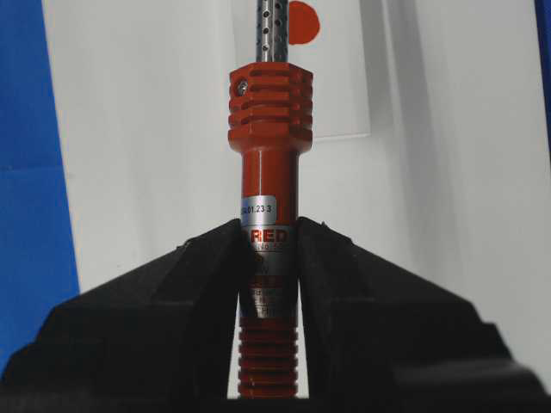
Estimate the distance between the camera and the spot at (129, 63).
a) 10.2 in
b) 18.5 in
a)
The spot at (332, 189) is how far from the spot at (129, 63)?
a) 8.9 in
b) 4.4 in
b)
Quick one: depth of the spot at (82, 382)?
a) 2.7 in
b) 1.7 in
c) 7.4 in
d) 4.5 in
a)
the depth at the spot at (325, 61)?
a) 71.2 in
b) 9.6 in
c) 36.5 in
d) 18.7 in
b)
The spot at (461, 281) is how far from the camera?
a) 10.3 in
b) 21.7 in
a)
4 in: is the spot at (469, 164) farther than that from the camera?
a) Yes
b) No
a)
